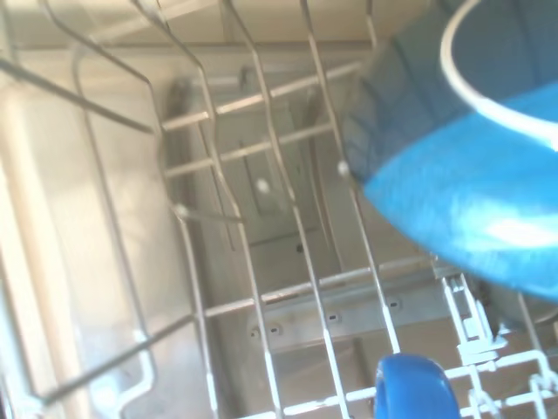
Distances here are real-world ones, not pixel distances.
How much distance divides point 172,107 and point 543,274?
0.27 m

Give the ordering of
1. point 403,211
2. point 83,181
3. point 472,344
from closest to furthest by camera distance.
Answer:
point 403,211 < point 472,344 < point 83,181

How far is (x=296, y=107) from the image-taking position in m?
0.41

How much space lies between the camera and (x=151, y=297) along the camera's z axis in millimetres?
340

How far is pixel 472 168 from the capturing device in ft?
0.55

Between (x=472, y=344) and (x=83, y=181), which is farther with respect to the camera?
(x=83, y=181)

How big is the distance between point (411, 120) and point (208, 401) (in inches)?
9.37

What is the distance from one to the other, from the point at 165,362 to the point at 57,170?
13.8cm

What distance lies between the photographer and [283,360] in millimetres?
363

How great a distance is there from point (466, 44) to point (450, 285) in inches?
4.71

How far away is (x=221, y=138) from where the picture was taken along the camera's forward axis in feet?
1.25

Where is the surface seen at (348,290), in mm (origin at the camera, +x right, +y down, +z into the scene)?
(36, 46, 305)

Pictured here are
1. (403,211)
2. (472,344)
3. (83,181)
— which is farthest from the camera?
(83,181)

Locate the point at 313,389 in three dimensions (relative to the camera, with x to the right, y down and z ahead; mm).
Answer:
(18, 123, 363)

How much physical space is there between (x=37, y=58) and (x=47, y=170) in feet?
0.24

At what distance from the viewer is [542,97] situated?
0.17m

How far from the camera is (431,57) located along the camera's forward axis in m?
0.21

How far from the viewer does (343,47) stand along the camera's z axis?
434 millimetres

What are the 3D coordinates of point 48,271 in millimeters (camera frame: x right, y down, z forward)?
(-144, 35, 318)

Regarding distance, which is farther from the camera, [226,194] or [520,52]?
[226,194]

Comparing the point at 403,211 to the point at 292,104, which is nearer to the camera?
the point at 403,211

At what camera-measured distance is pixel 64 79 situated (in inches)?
13.11

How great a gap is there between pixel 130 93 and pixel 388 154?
0.717ft
